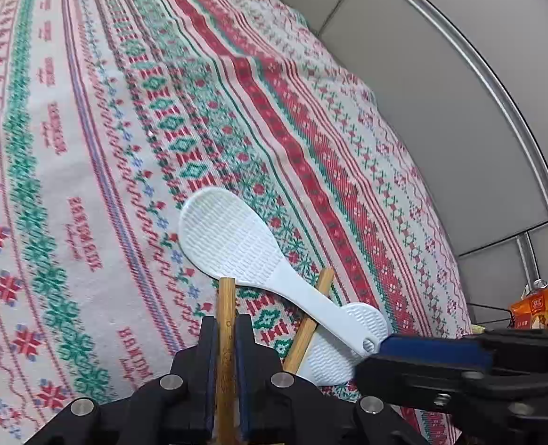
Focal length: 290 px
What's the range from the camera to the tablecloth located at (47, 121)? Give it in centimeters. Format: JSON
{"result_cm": 12.6}

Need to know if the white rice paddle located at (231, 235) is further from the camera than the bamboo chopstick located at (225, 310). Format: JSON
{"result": true}

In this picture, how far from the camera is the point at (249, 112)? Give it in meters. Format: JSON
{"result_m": 0.187}

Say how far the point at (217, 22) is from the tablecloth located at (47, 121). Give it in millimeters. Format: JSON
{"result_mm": 183}

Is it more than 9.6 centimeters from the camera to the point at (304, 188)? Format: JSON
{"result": true}

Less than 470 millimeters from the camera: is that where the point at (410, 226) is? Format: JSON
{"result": true}

